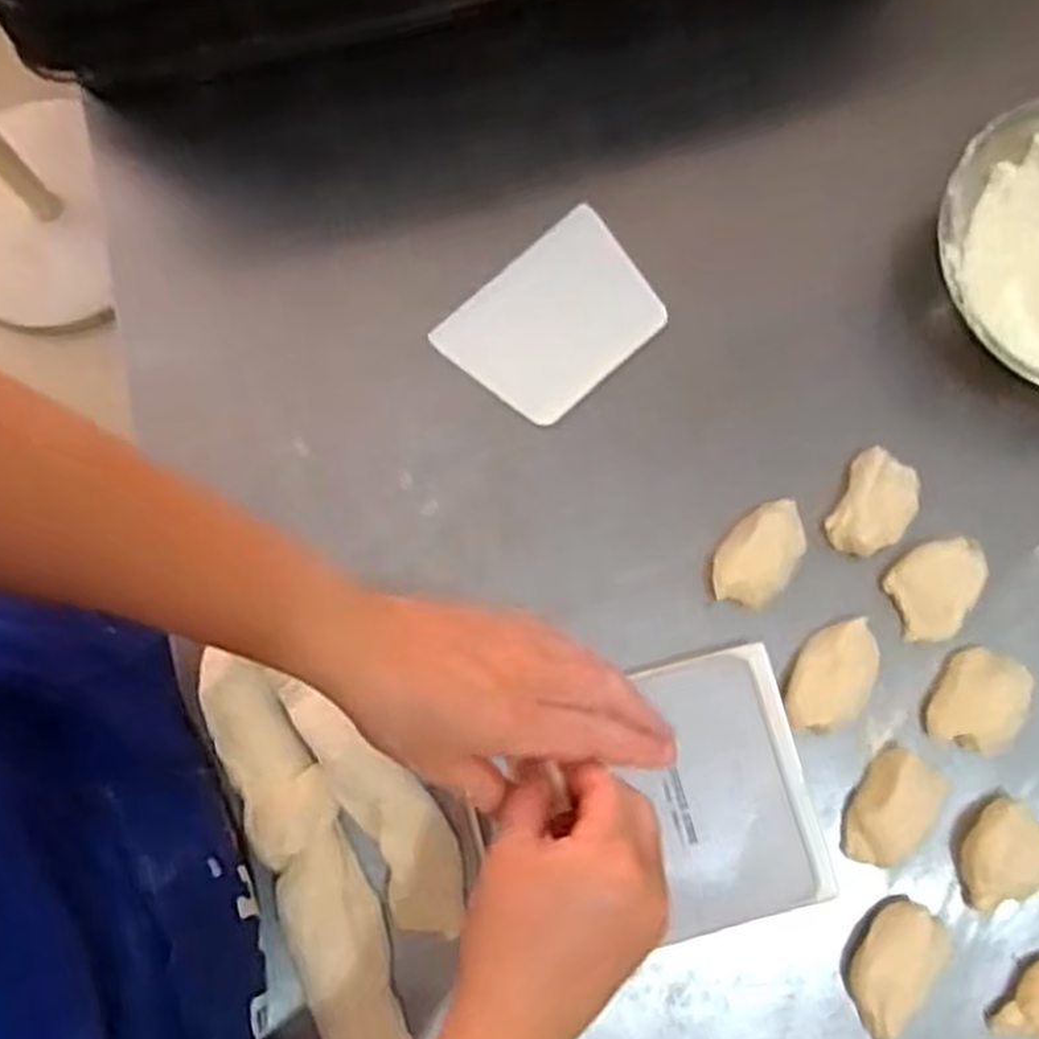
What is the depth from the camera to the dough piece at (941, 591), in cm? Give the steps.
Opposite edges: (934, 539), (934, 644)
True span parallel to the image plane ≈ 6.1 cm
Span in pixels = 644 - 539 = 105 px
Focal length ≈ 990 px
Distance = focal length × true span / span in pixels = 990 × 6.1 / 105 = 57.5 cm
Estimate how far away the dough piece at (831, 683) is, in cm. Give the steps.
Opposite edges: (832, 624), (831, 732)
True span parallel to the image plane ≈ 6.2 cm
Span in pixels = √((832 - 831)² + (732 - 624)²) = 108 px
Distance = focal length × true span / span in pixels = 990 × 6.2 / 108 = 56.8 cm
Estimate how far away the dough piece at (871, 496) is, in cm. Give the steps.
Opposite edges: (896, 458), (850, 558)
True span parallel to the image plane ≈ 6.4 cm
Span in pixels = √((896 - 850)² + (558 - 458)²) = 110 px
Distance = focal length × true span / span in pixels = 990 × 6.4 / 110 = 57.6 cm
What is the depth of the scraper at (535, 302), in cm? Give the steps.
Opposite edges: (480, 386), (631, 258)
True span parallel to the image plane ≈ 12.4 cm
Span in pixels = √((631 - 480)² + (386 - 258)²) = 198 px
Distance = focal length × true span / span in pixels = 990 × 12.4 / 198 = 62.0 cm
